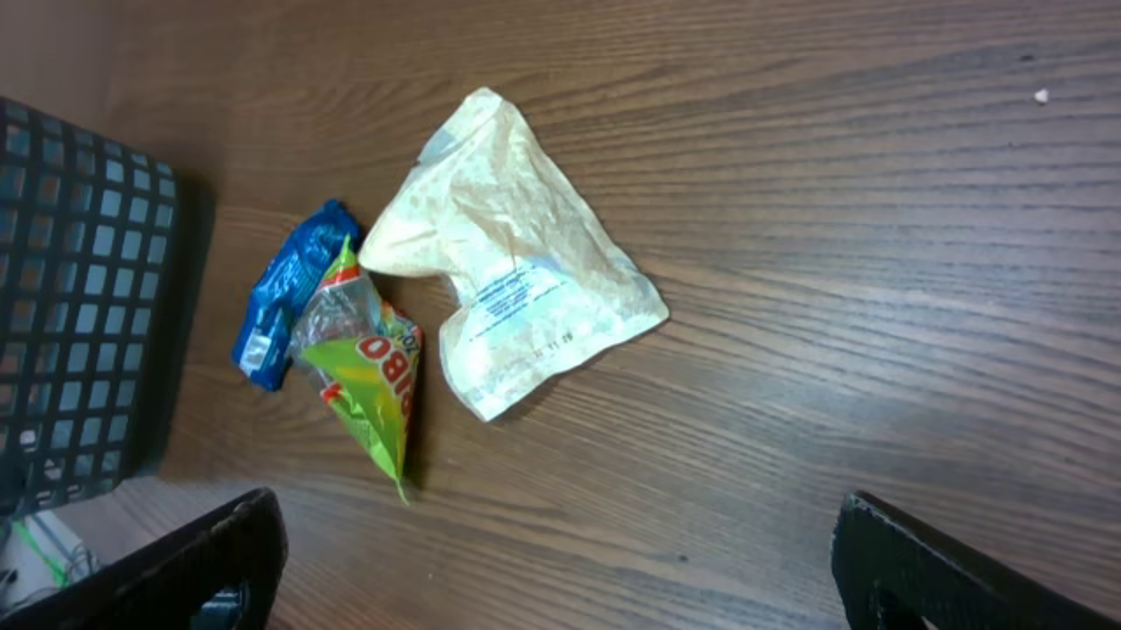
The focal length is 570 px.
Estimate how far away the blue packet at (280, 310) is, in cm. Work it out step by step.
True size ≈ 16.7 cm
Opposite edges: (247, 374), (337, 202)
Size in the image = sqrt((337 - 247)^2 + (374 - 202)^2) = 194 px
Depth = focal length * true size / size in the image = 570 * 16.7 / 194 = 49.1 cm
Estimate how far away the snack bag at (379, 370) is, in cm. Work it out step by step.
True size ≈ 7.8 cm
Opposite edges: (333, 407), (421, 338)
Size in the image = sqrt((421 - 333)^2 + (407 - 338)^2) = 112 px
Depth = focal length * true size / size in the image = 570 * 7.8 / 112 = 39.7 cm
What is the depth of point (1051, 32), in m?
0.251
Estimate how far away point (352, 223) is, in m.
0.460
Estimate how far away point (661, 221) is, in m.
0.338
